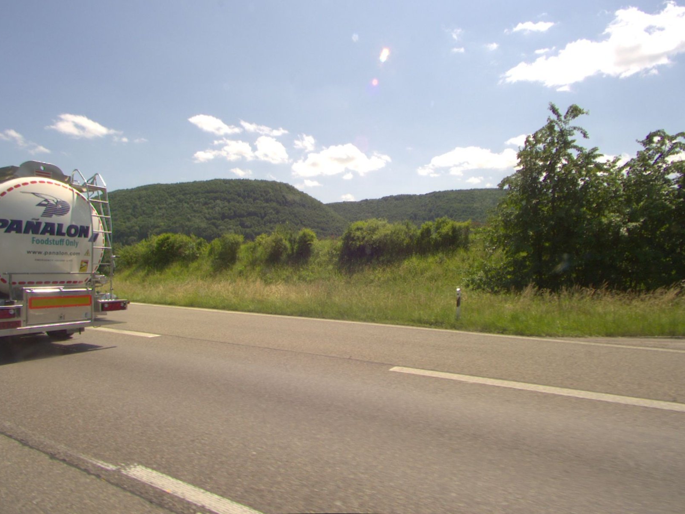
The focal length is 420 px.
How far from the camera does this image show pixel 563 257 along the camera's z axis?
1771cm

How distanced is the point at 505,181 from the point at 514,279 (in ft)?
13.3

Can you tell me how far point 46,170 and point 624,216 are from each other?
64.2ft

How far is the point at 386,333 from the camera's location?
34.3 ft

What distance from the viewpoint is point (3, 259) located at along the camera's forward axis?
6.97 m

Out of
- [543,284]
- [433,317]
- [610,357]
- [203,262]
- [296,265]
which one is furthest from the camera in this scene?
[203,262]

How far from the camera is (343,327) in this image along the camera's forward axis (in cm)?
1134

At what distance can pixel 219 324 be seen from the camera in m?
11.6

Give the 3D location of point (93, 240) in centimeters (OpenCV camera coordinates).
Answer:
(-473, -30, 785)

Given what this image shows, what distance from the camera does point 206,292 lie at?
1858 centimetres

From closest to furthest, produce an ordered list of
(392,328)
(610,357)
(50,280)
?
1. (50,280)
2. (610,357)
3. (392,328)

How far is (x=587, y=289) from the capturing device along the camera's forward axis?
54.7 ft

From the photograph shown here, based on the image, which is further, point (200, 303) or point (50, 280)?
point (200, 303)

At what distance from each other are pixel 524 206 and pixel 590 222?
11.0 ft

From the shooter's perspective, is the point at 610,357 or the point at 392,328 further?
the point at 392,328

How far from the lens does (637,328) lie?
1080 cm

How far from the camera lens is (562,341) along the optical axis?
9641 millimetres

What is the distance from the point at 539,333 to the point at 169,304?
48.5 feet

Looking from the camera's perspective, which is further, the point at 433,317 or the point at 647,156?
the point at 647,156

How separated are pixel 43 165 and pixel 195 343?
4.19m

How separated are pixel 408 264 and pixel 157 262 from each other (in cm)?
2920

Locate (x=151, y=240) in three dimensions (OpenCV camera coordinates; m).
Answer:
(-21.37, -1.73, 46.38)

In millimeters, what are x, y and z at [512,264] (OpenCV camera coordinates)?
(8616, 367, 21631)
